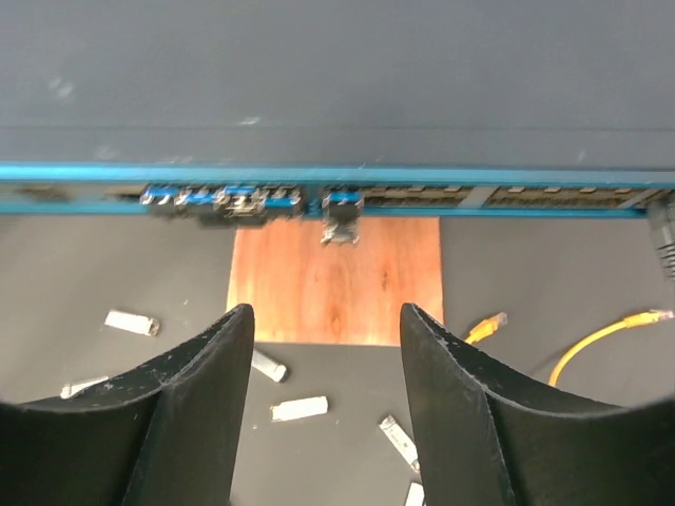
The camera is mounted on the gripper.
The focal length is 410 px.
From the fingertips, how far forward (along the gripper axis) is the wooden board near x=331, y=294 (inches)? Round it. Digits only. 6
